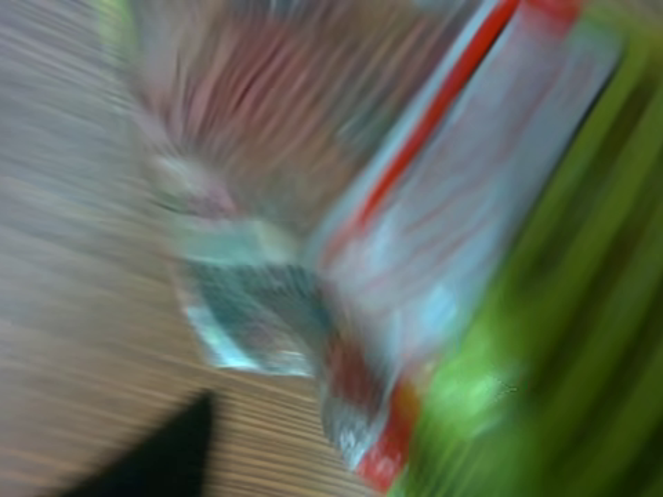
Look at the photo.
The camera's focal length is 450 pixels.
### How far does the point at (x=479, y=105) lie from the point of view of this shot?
That's 10.9 cm.

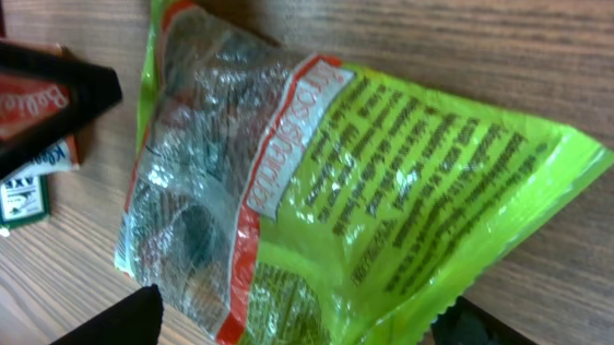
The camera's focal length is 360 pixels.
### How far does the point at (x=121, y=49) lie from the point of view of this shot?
That's 17.5 cm.

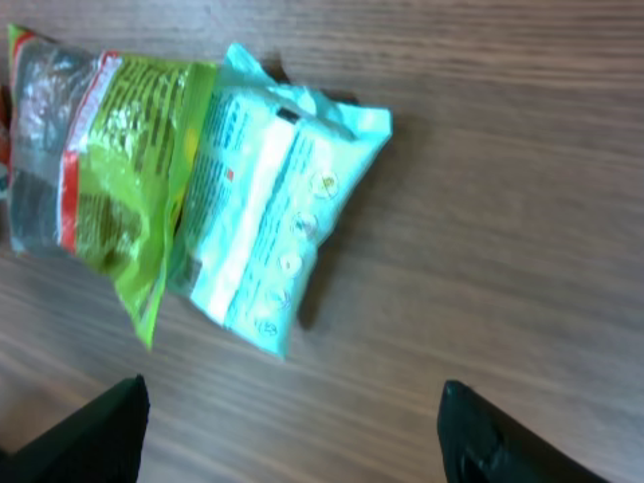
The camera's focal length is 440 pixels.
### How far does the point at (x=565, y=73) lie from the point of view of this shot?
That's 16.1 cm.

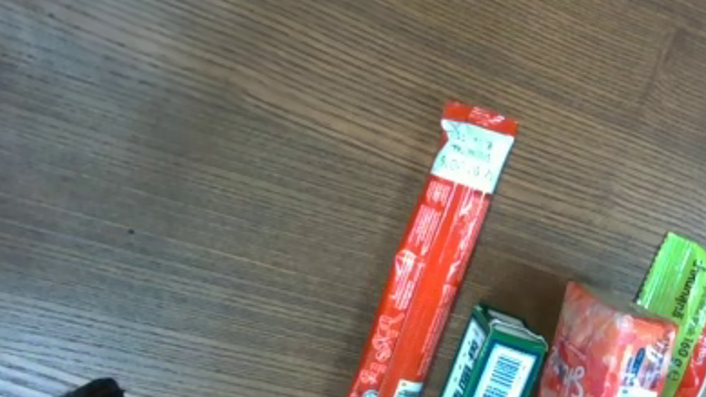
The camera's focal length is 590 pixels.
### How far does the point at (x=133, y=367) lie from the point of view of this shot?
That's 24.3 cm.

